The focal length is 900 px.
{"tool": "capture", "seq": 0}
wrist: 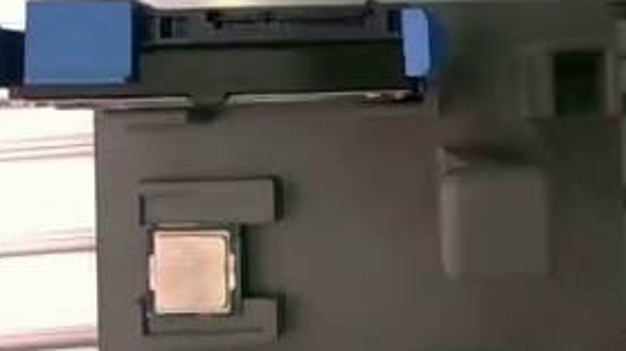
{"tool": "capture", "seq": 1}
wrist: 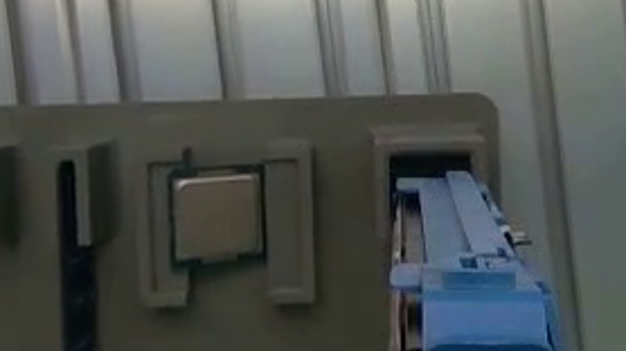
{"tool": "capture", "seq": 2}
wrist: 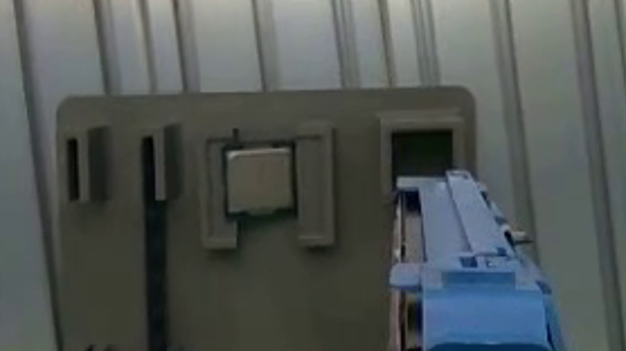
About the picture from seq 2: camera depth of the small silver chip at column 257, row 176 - 17 inches
